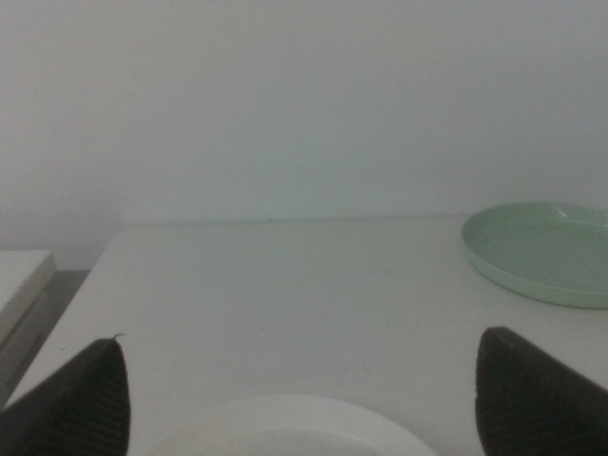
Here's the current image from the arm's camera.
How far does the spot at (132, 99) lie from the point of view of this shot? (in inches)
23.2 in or so.
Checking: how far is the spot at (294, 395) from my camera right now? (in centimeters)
The camera is 35.5 cm from the spot at (294, 395).
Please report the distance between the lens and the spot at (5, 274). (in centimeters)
Roughly 54.2 cm.
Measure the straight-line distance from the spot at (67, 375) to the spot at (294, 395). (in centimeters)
About 27.3 cm, straight-line.
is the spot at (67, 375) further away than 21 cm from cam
no
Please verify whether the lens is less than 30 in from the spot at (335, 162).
yes
